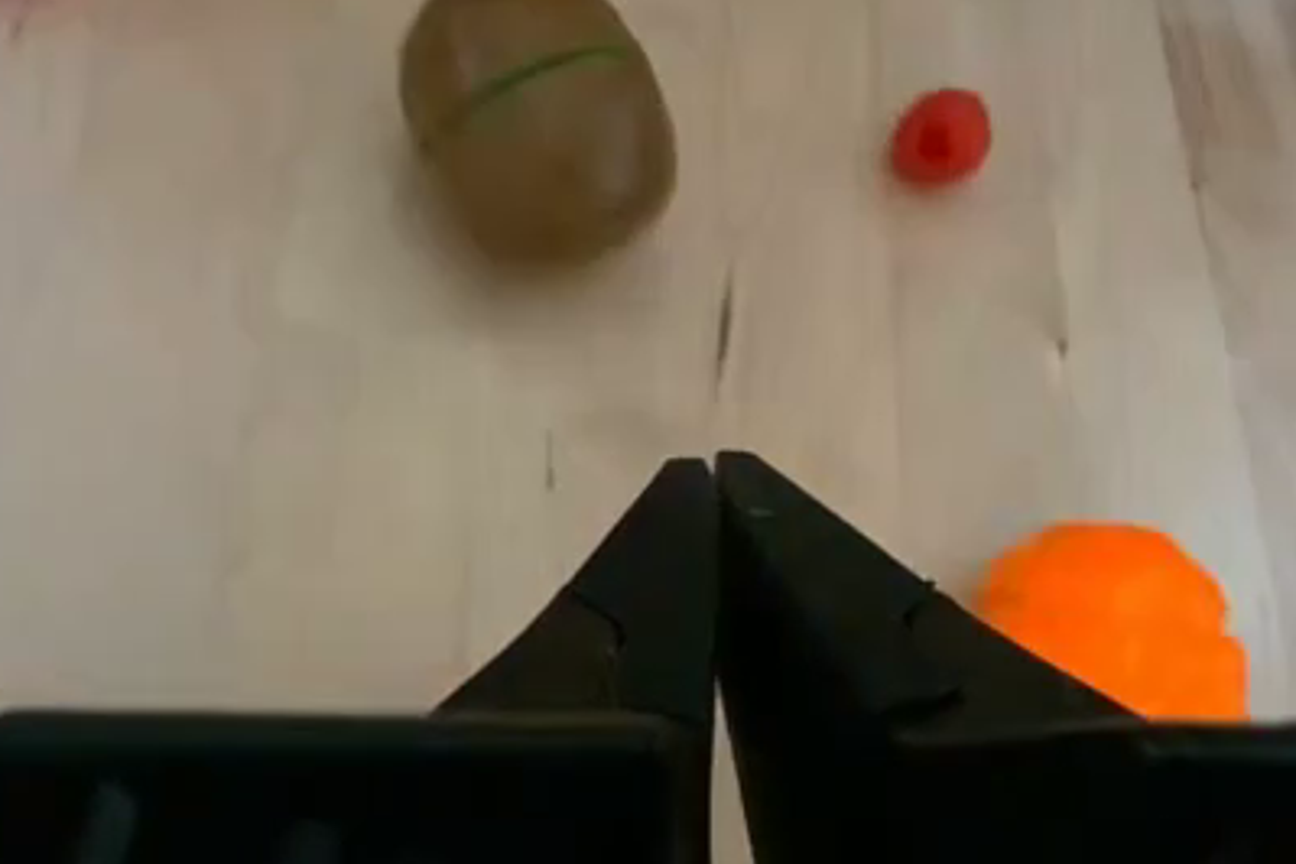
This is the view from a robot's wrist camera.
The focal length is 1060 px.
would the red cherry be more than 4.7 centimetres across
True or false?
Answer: False.
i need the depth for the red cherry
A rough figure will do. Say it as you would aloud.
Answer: Twenty-five centimetres.
